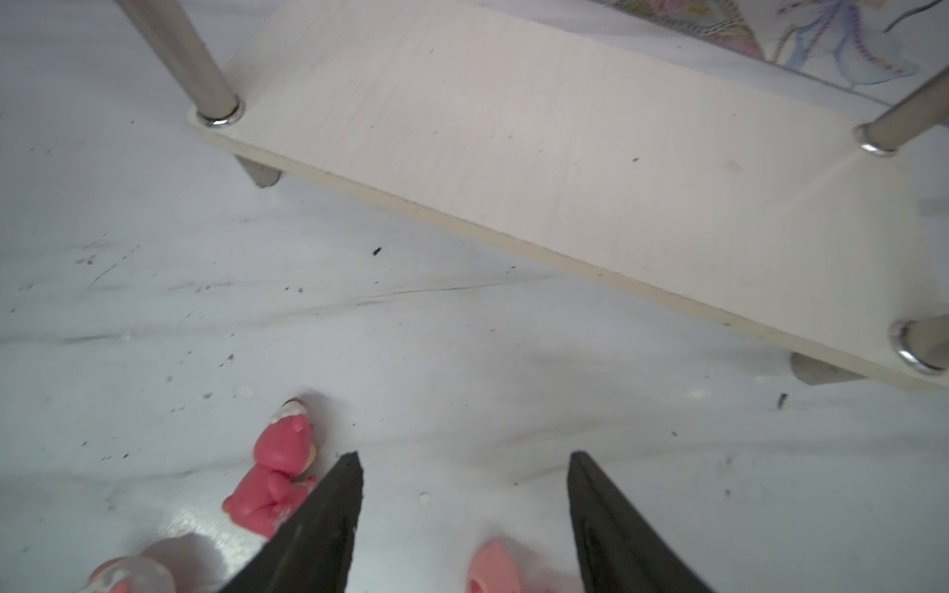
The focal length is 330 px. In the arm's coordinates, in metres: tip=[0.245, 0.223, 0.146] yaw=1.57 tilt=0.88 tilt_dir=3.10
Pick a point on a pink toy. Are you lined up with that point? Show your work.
Pink toy: at (268, 497)
Spot straight below the gripper: (448, 451)
Offset right in the image ≈ -0.096 m
Offset up in the image ≈ -0.018 m
Image right, in the arm's axes = (cos(yaw), sin(yaw)) = (cos(1.57), sin(1.57)) = (0.001, 1.000)
Image up, in the arm's axes = (-sin(yaw), cos(yaw)) = (-1.000, 0.001)
Move = offset right × image right + offset up × image up = -0.096 × (0.001, 1.000) + (-0.018) × (-1.000, 0.001) = (0.018, -0.096) m
Target = tip + move = (0.245, 0.223) + (0.018, -0.096) = (0.263, 0.127) m
Distance to move = √(0.018² + (-0.096)²) = 0.098 m
Lined up (within 0.02 m)? 0.098 ≥ 0.02, so no
